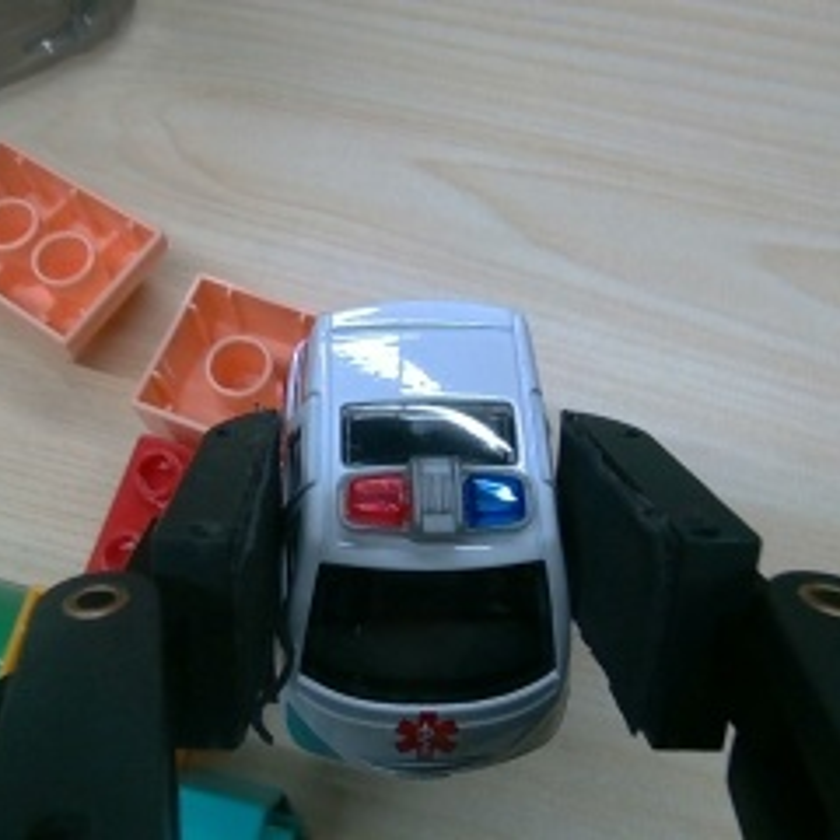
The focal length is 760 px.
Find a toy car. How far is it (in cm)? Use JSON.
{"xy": [425, 691], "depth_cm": 7.9}
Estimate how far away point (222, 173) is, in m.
0.195
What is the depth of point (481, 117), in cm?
20.2
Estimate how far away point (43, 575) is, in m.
0.159
